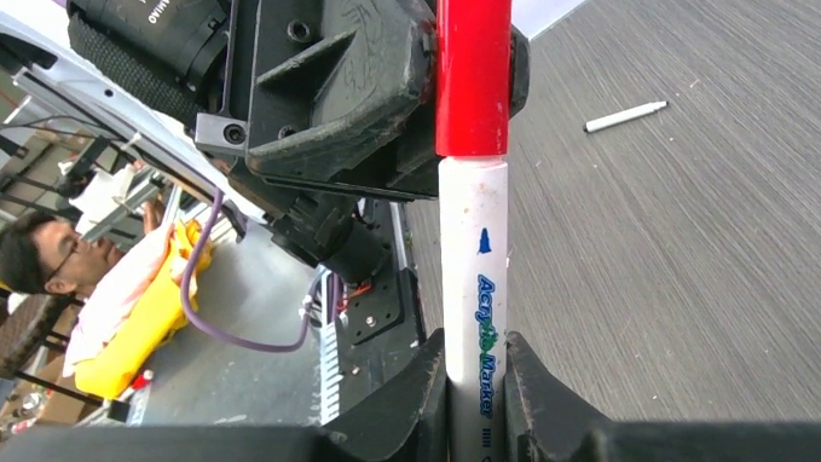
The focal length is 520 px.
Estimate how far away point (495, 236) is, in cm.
9.9
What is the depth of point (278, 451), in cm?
3.6
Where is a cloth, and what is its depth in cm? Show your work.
Position in the image: (120, 289)
Edge pixels: (63, 372), (165, 225)
Size in pixels = √((165 - 63)² + (372 - 225)²) = 179 px
Physical size ≈ 27.8 cm
Distance from the camera = focal length · physical size / size in pixels = 520 · 27.8 / 179 = 80.8 cm
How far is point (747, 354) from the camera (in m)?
0.343
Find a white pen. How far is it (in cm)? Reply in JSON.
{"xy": [603, 122], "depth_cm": 52.3}
